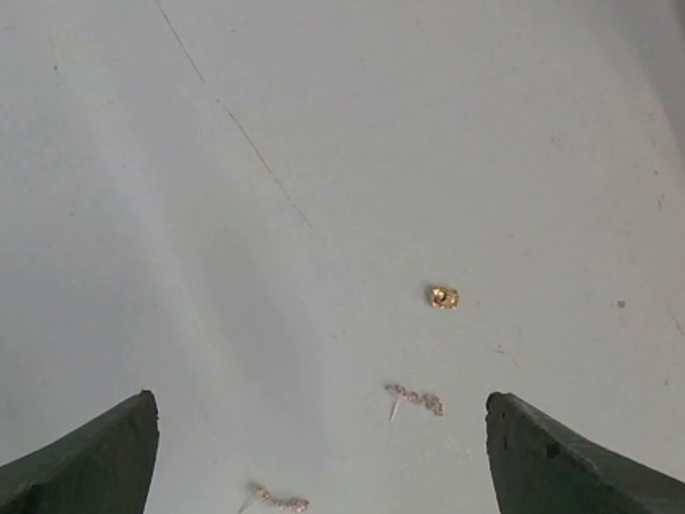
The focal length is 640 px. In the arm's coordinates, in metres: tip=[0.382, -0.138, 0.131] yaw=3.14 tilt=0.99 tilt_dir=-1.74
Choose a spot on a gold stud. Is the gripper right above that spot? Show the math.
Gold stud: pixel (445, 296)
Where the gripper would land: (255, 399)
Offset right in the picture ≈ 0.086 m
Offset up in the picture ≈ 0.044 m
Picture right, in the arm's axes = (cos(yaw), sin(yaw)) = (cos(3.14), sin(3.14)) = (-1.000, 0.002)
Picture up, in the arm's axes = (-sin(yaw), cos(yaw)) = (-0.002, -1.000)
Move = offset right × picture right + offset up × picture up = 0.086 × (-1.000, 0.002) + 0.044 × (-0.002, -1.000) = (-0.086, -0.044) m
Goal = tip + move = (0.382, -0.138) + (-0.086, -0.044) = (0.296, -0.182) m
Distance to move = √((-0.086)² + (-0.044)²) = 0.097 m
Lined up (within 0.02 m)? 0.097 ≥ 0.02, so no
